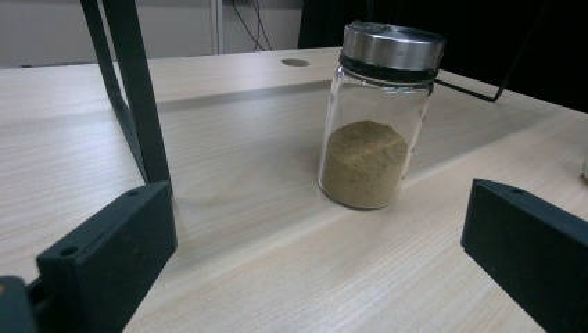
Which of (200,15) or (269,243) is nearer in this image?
(269,243)

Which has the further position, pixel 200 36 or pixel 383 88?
pixel 200 36

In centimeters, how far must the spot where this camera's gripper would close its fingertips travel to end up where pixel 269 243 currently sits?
7.6

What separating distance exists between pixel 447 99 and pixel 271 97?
0.885ft

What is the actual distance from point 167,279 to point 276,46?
1.93 metres

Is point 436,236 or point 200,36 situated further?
point 200,36

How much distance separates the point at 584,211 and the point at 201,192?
294 mm

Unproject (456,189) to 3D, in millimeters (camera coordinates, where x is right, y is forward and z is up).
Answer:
(132, 244, -18)

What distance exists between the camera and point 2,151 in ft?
0.75

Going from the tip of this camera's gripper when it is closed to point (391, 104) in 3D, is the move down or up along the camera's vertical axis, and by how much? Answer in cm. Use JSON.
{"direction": "up", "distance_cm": 4.4}

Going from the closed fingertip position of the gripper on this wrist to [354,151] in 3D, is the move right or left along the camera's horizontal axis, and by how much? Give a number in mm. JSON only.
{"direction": "right", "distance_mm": 29}

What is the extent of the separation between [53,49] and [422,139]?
5.308ft

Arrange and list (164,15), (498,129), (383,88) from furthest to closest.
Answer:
(164,15)
(498,129)
(383,88)

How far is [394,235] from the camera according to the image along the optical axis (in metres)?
0.19

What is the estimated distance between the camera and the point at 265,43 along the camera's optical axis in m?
1.84

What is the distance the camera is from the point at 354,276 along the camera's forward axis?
16.1 centimetres

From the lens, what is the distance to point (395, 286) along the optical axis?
15.8 cm

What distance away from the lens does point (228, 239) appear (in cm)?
17.6

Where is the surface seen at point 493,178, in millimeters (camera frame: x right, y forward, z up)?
(177, 266, -10)

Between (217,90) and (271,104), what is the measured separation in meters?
0.08

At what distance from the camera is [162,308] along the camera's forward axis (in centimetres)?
13.7

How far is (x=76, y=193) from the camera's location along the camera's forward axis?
197 millimetres

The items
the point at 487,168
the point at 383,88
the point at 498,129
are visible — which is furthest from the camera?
the point at 498,129

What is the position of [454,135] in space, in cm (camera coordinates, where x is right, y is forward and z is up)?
(18.1, 34.0, 3.6)

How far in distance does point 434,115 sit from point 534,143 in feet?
0.36

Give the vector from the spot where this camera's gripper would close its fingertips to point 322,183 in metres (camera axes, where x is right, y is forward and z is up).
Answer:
(0.011, 0.105, -0.005)

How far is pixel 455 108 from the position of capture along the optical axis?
418 mm
